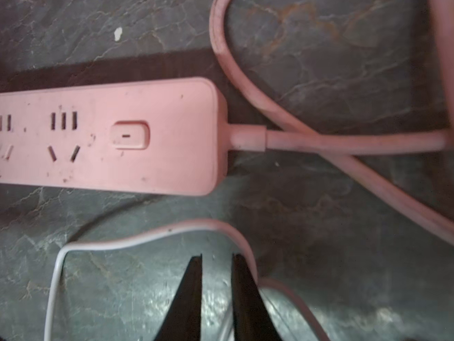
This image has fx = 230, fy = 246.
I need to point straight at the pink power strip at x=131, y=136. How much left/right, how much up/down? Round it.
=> 4 centimeters left, 5 centimeters up
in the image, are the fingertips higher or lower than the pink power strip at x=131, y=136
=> lower
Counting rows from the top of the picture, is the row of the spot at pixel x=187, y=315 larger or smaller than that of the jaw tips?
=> larger
